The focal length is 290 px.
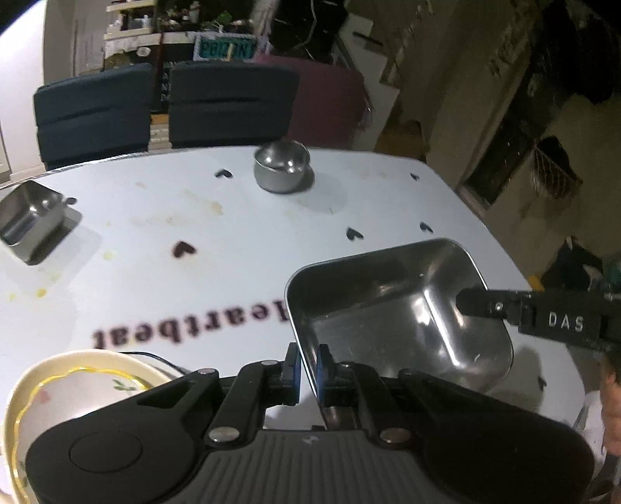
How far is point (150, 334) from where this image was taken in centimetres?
24.4

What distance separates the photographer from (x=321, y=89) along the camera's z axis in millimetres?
1537

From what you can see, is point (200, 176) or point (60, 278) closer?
point (60, 278)

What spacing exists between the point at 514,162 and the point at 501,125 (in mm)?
346

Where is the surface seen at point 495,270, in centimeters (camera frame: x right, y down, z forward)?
(34.9, -2.6, 46.3)

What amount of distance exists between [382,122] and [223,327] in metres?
2.388

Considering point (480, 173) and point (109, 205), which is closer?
point (109, 205)

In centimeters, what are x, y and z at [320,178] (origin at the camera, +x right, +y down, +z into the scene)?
(1.9, -18.3, 47.8)

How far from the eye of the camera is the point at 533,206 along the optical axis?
1.626 meters

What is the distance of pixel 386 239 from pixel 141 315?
13.49 inches

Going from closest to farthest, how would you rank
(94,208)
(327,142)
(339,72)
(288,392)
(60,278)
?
(288,392)
(60,278)
(94,208)
(339,72)
(327,142)

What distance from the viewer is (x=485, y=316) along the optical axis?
0.549ft

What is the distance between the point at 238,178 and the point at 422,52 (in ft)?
8.314

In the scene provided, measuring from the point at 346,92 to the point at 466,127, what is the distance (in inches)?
48.48

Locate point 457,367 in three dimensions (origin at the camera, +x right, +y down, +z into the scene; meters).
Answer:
(0.109, 0.061, 0.186)

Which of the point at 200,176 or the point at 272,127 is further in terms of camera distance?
the point at 272,127

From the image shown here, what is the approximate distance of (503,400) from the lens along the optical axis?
29.4 centimetres

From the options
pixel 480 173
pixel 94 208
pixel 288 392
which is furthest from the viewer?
pixel 480 173

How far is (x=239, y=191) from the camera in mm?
403

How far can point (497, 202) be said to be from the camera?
6.534ft

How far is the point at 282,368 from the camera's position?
10.8 centimetres

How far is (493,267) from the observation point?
1.532ft

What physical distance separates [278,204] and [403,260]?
0.258 metres
